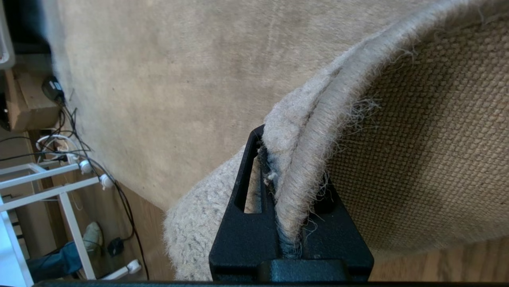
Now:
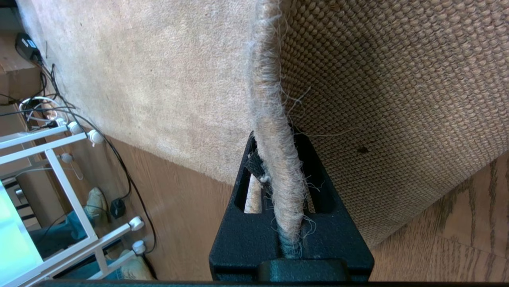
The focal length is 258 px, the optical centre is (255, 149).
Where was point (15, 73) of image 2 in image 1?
[38, 110]
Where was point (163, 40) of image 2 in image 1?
[191, 129]
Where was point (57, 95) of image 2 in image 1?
[73, 134]
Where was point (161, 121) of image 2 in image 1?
[177, 188]
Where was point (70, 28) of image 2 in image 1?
[101, 87]
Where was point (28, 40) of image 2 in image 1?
[55, 82]
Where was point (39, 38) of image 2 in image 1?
[66, 83]
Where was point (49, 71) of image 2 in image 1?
[70, 112]
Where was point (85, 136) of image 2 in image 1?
[97, 180]
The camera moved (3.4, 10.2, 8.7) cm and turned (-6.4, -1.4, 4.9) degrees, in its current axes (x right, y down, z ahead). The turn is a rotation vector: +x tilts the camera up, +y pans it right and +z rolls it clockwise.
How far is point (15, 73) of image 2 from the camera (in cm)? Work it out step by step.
Match in image 1: (38, 110)
Lens distortion: too large to triangulate
Depth by eye ≈ 108.3 cm
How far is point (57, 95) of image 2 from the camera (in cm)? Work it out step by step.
Match in image 1: (73, 134)
Lens distortion: small
Without the rotation = (73, 134) rotated by (6.4, 1.4, -4.9) degrees = (79, 121)
Shift in y = 121 - 95 = 26 px
Pixels from centre = 121 - 149 = -28 px
Depth = (focal length · move down - pixels from centre · move ahead) / shift = (258 · 10.2 - (-28) · 8.7) / 26 = (2631.6 - (-243.6)) / 26 = 2875.2 / 26 = 110.6 cm
